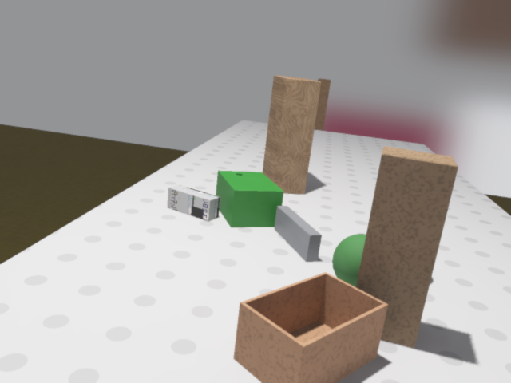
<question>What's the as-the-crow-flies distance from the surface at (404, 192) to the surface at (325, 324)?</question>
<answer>13.1 cm</answer>
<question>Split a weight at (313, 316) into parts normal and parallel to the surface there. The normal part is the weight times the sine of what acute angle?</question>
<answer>0°</answer>
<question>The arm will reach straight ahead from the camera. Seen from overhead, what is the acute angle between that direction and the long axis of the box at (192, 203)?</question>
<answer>60°</answer>
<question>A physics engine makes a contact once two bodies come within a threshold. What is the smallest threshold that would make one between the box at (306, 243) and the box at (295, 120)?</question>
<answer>16.5 cm</answer>
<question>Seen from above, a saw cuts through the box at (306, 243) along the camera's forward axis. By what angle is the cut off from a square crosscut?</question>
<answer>71°</answer>
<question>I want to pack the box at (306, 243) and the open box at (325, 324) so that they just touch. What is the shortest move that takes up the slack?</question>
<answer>11.8 cm</answer>
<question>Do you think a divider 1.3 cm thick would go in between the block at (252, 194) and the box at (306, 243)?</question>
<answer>No</answer>
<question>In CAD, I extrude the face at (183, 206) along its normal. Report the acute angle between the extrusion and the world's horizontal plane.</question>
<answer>0°</answer>
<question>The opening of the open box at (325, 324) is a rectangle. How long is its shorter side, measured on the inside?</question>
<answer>5.5 cm</answer>
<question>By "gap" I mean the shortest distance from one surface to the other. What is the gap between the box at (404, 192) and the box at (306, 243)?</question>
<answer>9.8 cm</answer>
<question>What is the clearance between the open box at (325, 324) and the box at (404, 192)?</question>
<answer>0.9 cm</answer>
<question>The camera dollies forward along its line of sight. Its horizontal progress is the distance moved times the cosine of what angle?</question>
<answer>16°</answer>
